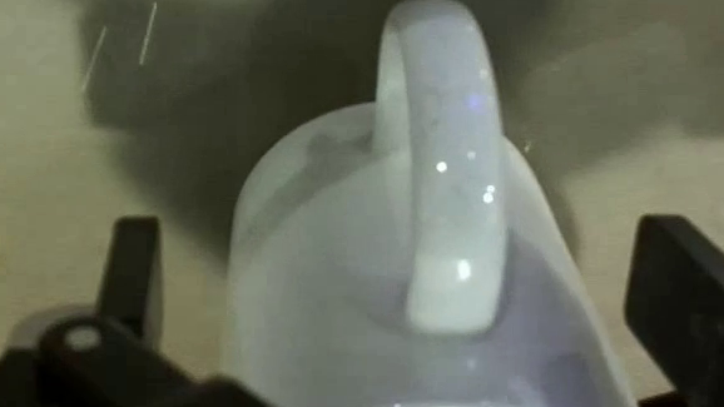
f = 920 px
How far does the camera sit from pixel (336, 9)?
20.9 centimeters.
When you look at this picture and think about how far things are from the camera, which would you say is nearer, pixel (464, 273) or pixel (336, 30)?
Pixel (464, 273).
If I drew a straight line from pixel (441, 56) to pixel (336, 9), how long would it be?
6.0 centimeters.
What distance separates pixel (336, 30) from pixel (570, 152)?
6.7 centimeters.
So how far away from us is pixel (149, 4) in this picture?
20.5 centimeters.
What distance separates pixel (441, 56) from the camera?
15.5 centimeters.
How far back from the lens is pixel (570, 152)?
23.5 centimeters.
